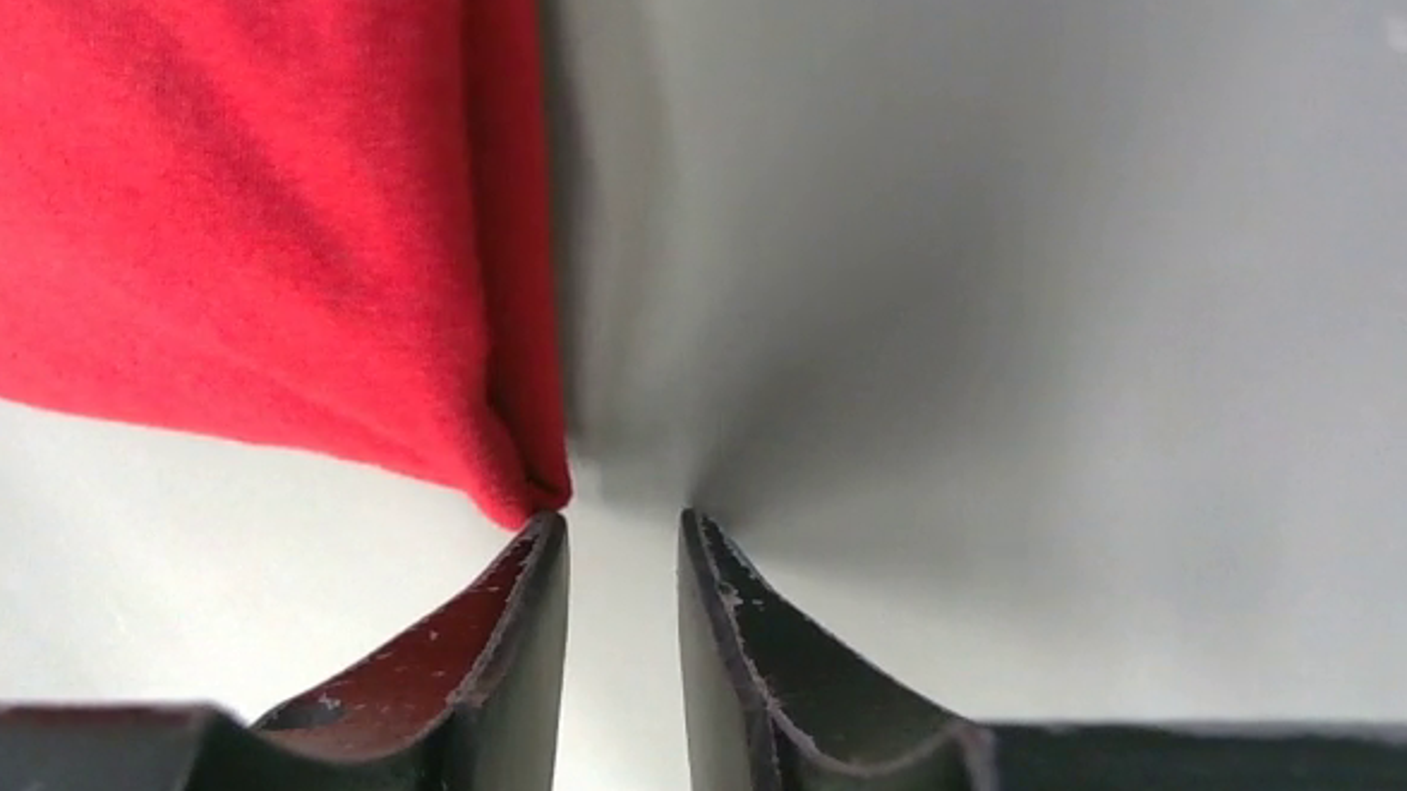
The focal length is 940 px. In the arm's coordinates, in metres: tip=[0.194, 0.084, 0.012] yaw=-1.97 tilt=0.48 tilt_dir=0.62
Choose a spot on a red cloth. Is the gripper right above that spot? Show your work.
Red cloth: pixel (216, 180)
Going straight down, the gripper lands at: (637, 494)
Error right in the image ≈ -0.060 m
Error up in the image ≈ 0.049 m
Image right, in the arm's axes = (cos(yaw), sin(yaw)) = (cos(-1.97), sin(-1.97)) = (-0.389, -0.921)
Image up, in the arm's axes = (-sin(yaw), cos(yaw)) = (0.921, -0.389)
Move = error right × image right + error up × image up = -0.060 × (-0.389, -0.921) + 0.049 × (0.921, -0.389) = (0.068, 0.036) m
New position = tip + move = (0.194, 0.084) + (0.068, 0.036) = (0.262, 0.120) m
Distance to move = √(0.068² + 0.036²) = 0.077 m
Lined up (within 0.02 m)? 0.077 ≥ 0.02, so no
